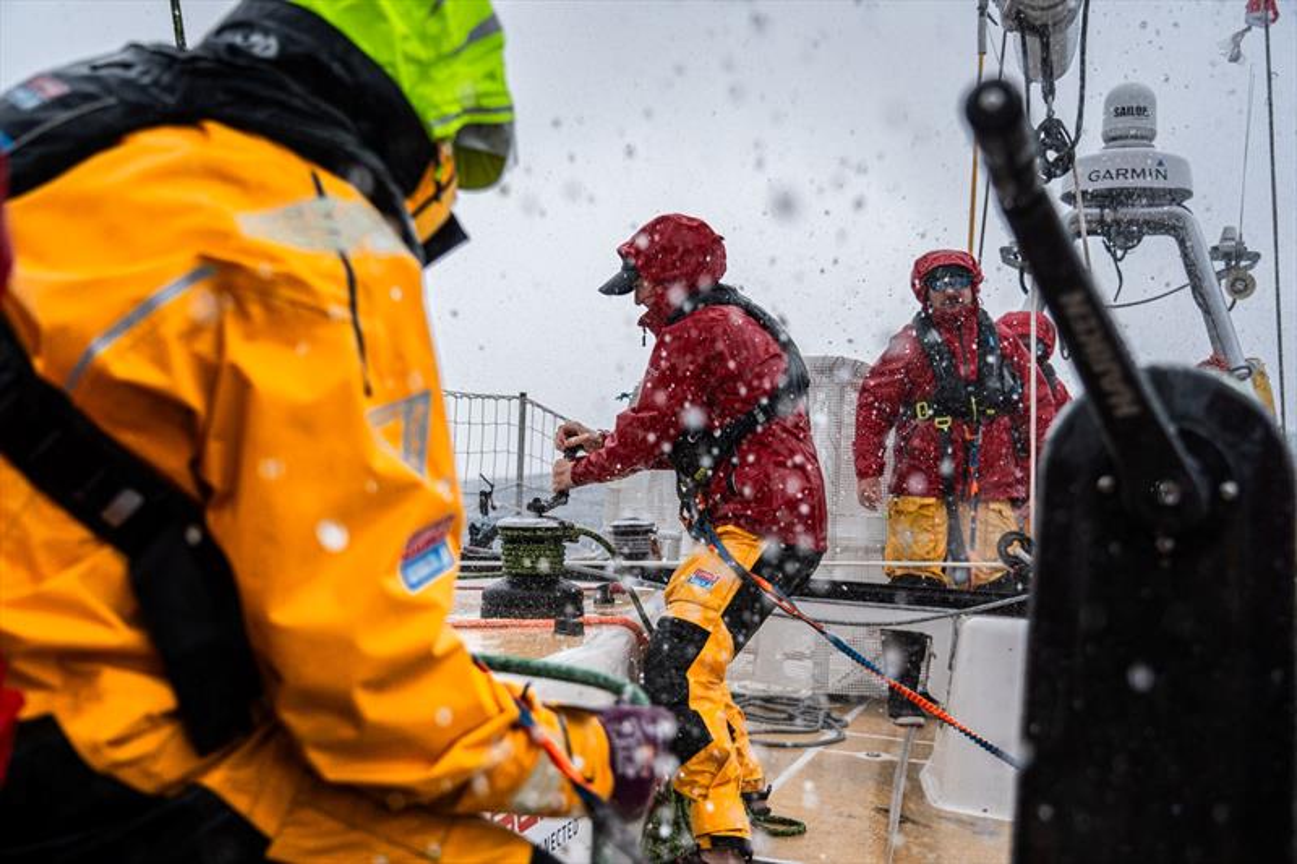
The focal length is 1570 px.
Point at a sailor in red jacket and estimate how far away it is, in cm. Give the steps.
Location: (740, 496)
Endpoints: (696, 219), (730, 856)
Span in the image = √((730 - 696)² + (856 - 219)²) = 638 px
Real span ≈ 173.9 cm
Distance = focal length · real span / span in the image = 1570 · 173.9 / 638 = 427.9 cm
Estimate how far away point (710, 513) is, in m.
4.34
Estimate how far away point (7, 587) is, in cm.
215.0
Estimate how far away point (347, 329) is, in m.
2.20
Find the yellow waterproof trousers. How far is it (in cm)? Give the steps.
Location: (701, 673)
Endpoints: (701, 845), (730, 527)
Span in the image = √((730 - 701)² + (845 - 527)²) = 319 px
Real span ≈ 83.1 cm
Distance = focal length · real span / span in the image = 1570 · 83.1 / 319 = 409.0 cm
